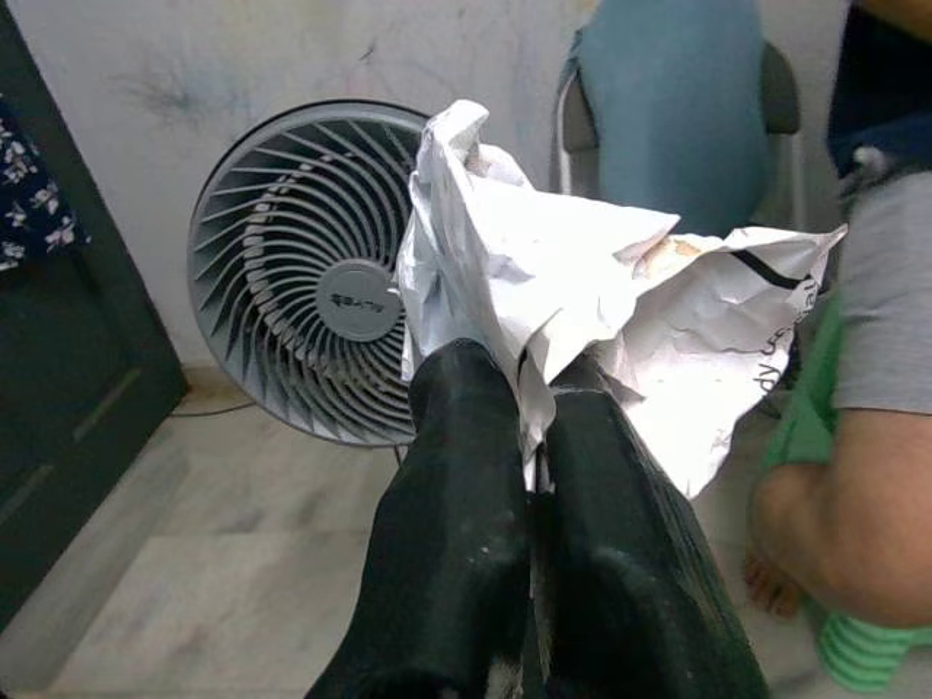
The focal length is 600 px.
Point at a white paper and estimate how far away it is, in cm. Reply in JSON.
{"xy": [516, 268], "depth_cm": 7.7}
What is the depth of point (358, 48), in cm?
111.2
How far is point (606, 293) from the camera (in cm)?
7.9
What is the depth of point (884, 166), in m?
0.554
